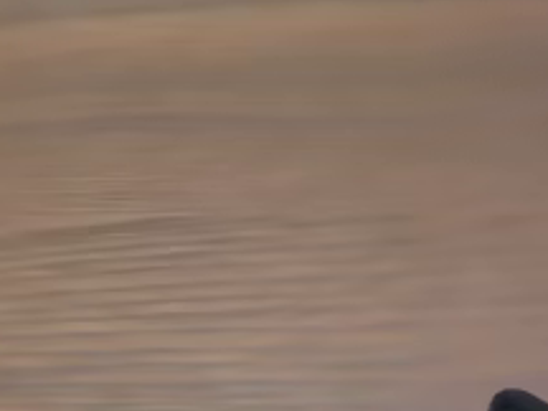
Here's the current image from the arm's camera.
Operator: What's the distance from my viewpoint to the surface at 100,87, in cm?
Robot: about 50.9 cm
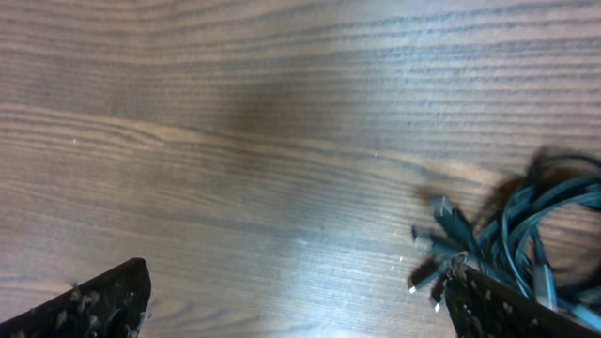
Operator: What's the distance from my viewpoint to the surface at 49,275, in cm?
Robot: about 28.4 cm
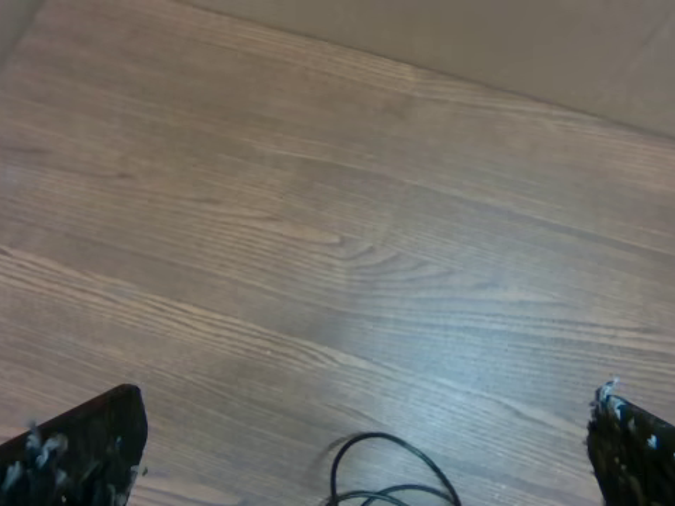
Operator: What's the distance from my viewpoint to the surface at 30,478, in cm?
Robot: about 6.8 cm
